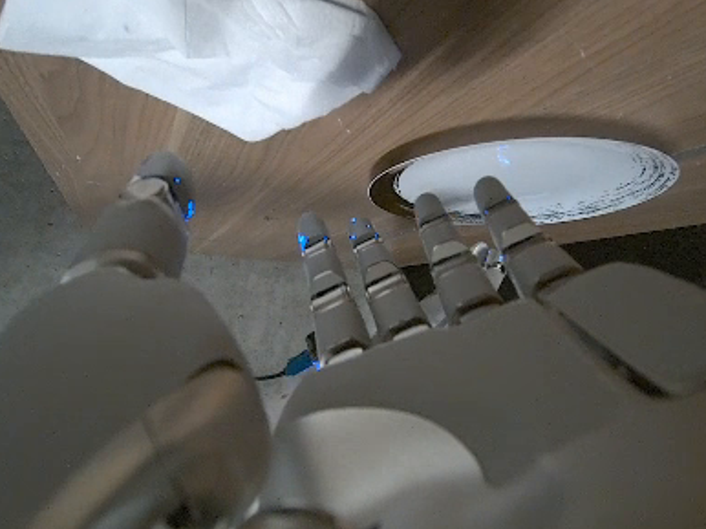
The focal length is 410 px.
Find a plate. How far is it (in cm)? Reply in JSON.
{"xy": [534, 180], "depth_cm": 39.5}
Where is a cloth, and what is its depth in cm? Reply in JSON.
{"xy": [187, 8], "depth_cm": 18.0}
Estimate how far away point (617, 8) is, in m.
0.181
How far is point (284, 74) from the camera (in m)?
0.219
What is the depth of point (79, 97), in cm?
28.6
